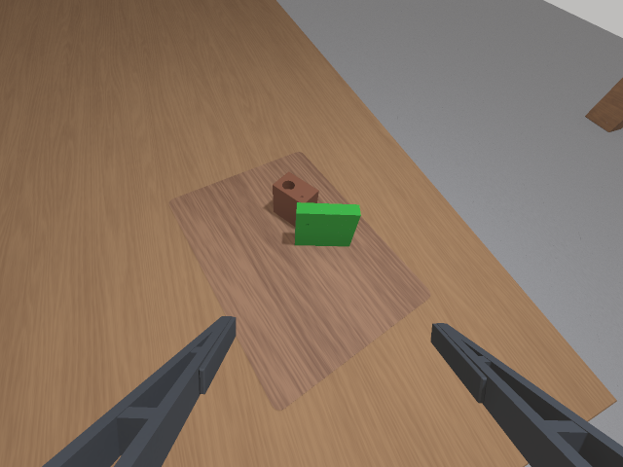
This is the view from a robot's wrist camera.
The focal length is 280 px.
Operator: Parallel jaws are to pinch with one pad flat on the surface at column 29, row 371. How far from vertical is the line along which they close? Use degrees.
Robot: 0 deg
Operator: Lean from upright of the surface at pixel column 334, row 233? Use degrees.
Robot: 0 deg
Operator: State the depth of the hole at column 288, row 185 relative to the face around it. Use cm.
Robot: 2.1 centimetres
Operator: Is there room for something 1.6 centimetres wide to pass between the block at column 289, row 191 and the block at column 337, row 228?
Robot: no
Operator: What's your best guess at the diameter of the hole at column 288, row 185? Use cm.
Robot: 2.3 centimetres
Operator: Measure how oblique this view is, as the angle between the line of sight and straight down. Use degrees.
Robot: 34 deg
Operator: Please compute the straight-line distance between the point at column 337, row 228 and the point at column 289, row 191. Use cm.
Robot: 10.6 centimetres
